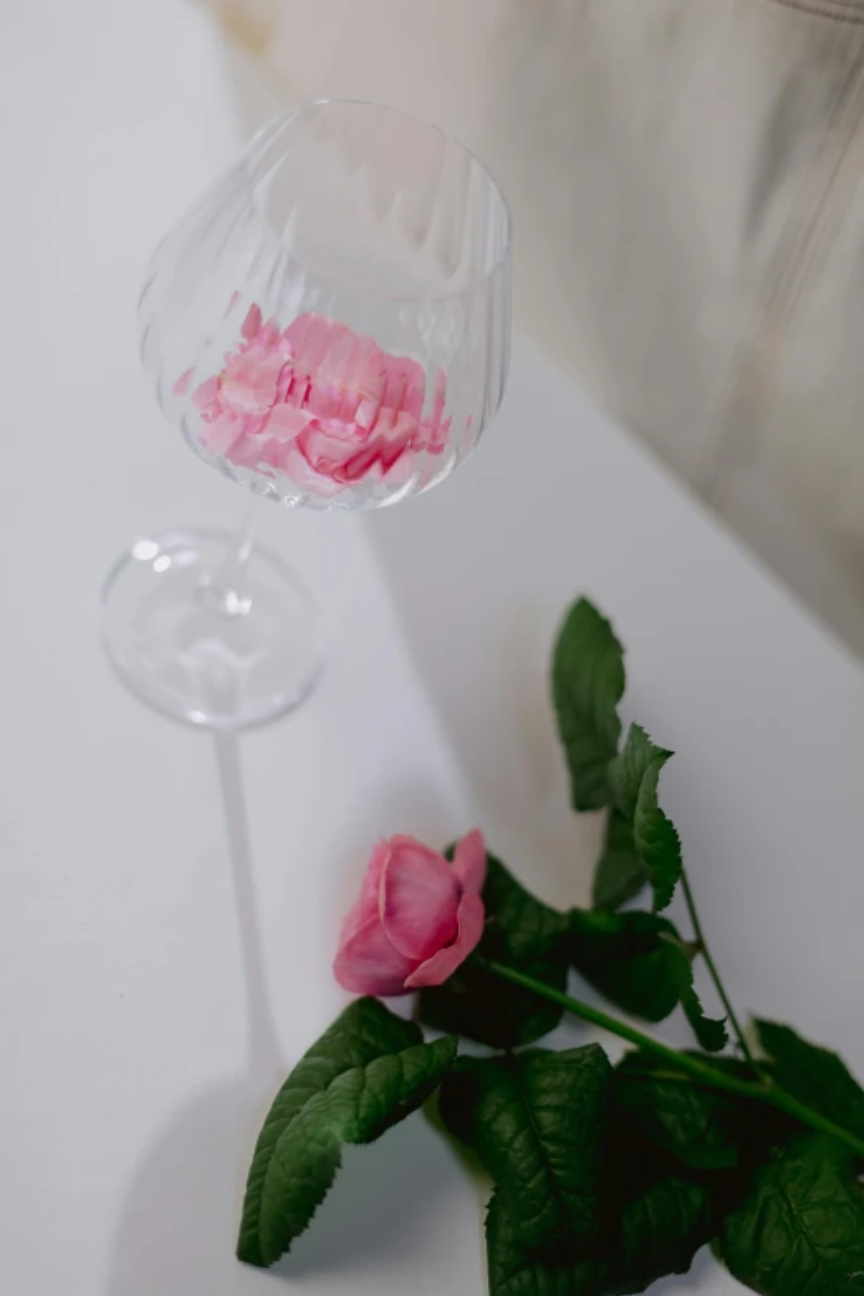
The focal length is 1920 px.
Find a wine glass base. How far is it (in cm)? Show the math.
Location: (211, 631)
Opposite edges: (106, 581), (316, 681)
Span in pixels = √((316 - 106)² + (681 - 581)²) = 233 px
Actual span ≈ 7.4 cm
Depth = focal length × actual span / span in pixels = 1920 × 7.4 / 233 = 61.0 cm
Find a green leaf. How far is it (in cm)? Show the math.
Location: (310, 1081)
Opposite edges: (237, 1253), (376, 1002)
Span in pixels = √((376 - 237)² + (1253 - 1002)²) = 287 px
Actual span ≈ 7.4 cm
Depth = focal length × actual span / span in pixels = 1920 × 7.4 / 287 = 49.5 cm
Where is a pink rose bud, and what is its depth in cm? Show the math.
Location: (412, 917)
Opposite edges: (355, 992), (479, 833)
Span in pixels = √((479 - 355)² + (992 - 833)²) = 202 px
Actual span ≈ 5.3 cm
Depth = focal length × actual span / span in pixels = 1920 × 5.3 / 202 = 50.4 cm
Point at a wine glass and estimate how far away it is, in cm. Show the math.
Location: (307, 384)
Opposite edges: (177, 717), (406, 116)
Span in pixels = √((406 - 177)² + (717 - 116)²) = 643 px
Actual span ≈ 17.3 cm
Depth = focal length × actual span / span in pixels = 1920 × 17.3 / 643 = 51.7 cm
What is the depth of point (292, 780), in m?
0.580
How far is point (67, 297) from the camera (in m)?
0.664
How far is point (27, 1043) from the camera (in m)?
0.506
